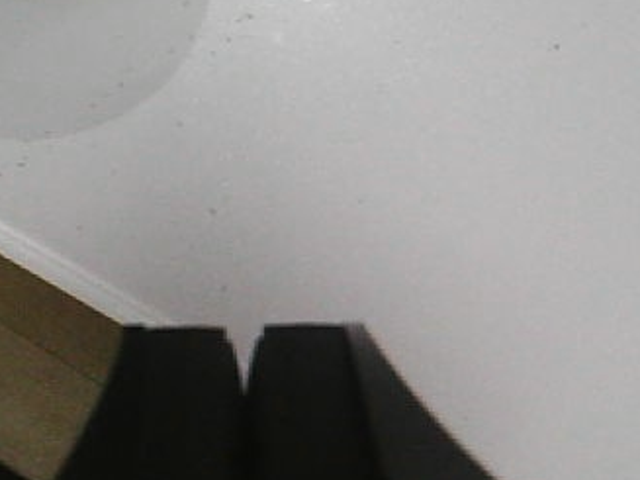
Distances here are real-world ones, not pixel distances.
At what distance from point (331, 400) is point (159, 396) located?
1.7 cm

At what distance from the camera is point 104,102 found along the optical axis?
1.165ft

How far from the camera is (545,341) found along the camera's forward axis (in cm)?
34.3

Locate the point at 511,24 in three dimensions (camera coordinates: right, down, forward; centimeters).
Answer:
(7.4, -8.4, 37.7)

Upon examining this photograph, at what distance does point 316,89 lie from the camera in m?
0.363

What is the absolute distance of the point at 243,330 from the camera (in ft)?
1.103

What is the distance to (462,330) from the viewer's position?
34.2 centimetres

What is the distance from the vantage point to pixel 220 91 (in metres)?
0.360

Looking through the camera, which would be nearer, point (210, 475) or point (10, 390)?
point (210, 475)

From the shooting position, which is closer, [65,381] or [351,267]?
[351,267]

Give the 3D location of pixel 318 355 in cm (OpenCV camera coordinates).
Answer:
(0.0, 1.2, 10.7)

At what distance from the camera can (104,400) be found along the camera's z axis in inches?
3.77

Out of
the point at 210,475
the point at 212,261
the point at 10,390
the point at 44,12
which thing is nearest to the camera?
the point at 210,475

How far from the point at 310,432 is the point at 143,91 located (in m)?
0.281

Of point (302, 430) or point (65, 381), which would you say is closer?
point (302, 430)

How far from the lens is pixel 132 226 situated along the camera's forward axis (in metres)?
0.343

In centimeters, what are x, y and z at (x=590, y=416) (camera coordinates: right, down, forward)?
(8.8, 5.7, 33.7)

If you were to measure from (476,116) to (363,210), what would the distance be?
5.7 cm

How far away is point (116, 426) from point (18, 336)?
105.6cm

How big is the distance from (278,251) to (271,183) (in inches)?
1.02

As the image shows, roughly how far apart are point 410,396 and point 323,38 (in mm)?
286

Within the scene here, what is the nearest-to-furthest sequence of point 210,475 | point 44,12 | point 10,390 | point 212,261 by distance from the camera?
point 210,475
point 212,261
point 44,12
point 10,390

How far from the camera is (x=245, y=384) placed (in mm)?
102
